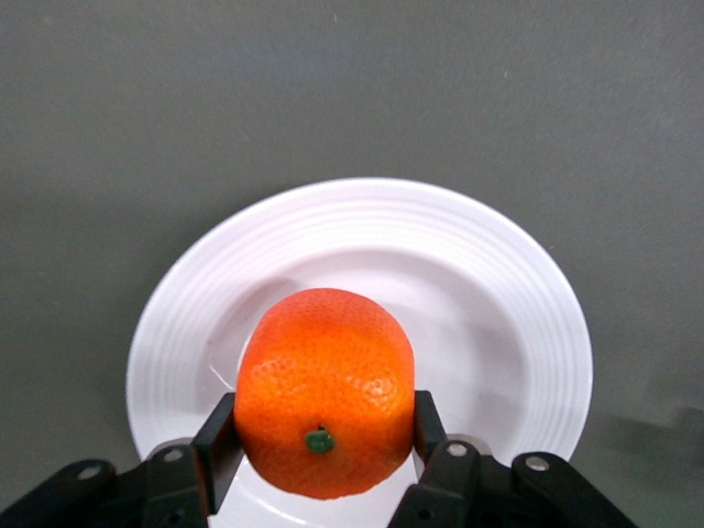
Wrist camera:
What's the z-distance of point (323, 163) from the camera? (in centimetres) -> The estimated depth of point (323, 163) from the camera is 20.2 cm.
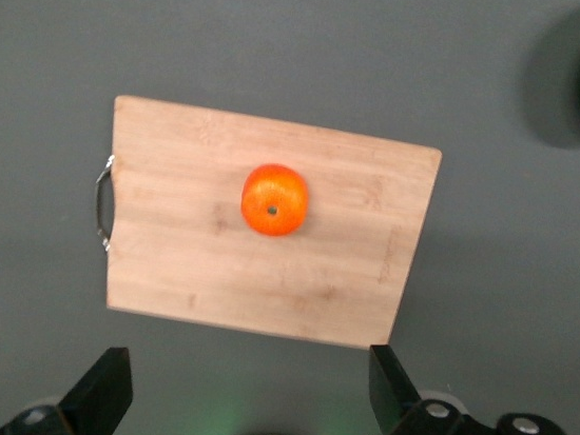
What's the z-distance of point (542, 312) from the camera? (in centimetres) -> The estimated depth of point (542, 312) from the camera is 48.6 cm.
